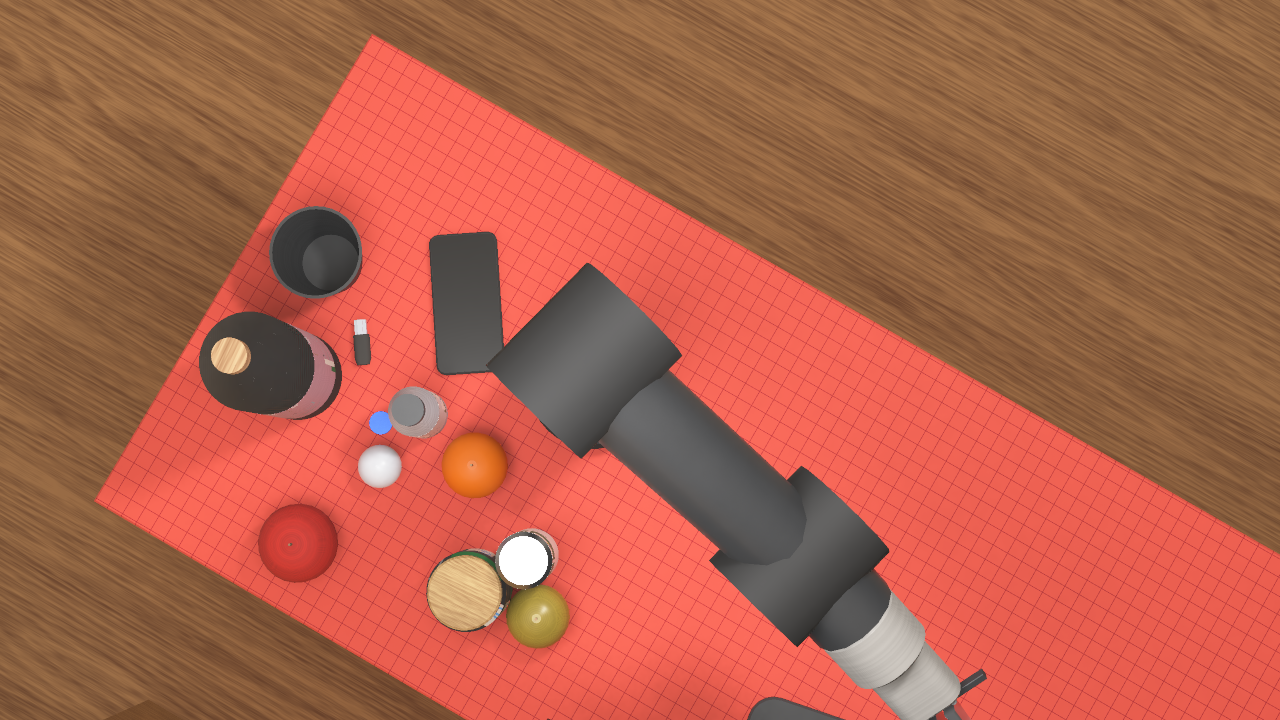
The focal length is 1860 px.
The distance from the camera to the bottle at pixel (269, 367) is 1.60 m.
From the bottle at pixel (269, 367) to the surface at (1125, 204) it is 1.63 m.
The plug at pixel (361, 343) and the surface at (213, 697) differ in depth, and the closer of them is the plug at pixel (361, 343).
